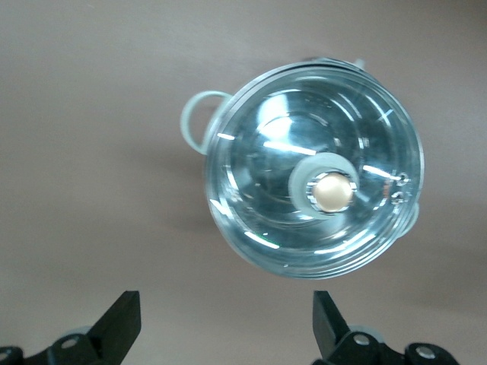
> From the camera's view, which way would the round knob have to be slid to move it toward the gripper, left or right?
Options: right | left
left
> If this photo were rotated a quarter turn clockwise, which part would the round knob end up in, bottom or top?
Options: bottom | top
bottom
